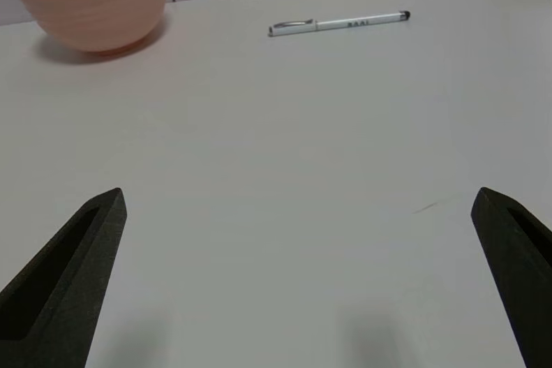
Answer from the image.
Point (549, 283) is 11.6 centimetres above the tabletop.
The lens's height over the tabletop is 18.8 centimetres.
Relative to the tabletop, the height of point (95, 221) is 12.1 centimetres.
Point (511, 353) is 0.0 centimetres above the tabletop.
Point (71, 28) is 4.1 centimetres above the tabletop.
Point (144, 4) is 4.6 centimetres above the tabletop.
